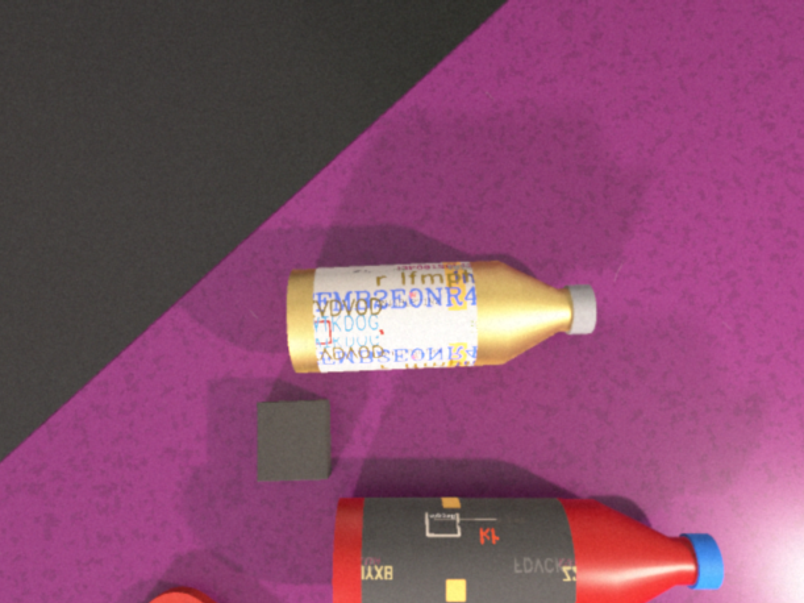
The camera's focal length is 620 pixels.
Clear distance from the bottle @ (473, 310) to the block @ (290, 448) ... 17 millimetres
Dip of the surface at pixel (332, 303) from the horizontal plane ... 10 degrees
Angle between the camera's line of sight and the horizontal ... 81 degrees
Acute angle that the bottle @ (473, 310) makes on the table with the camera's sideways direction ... 3 degrees
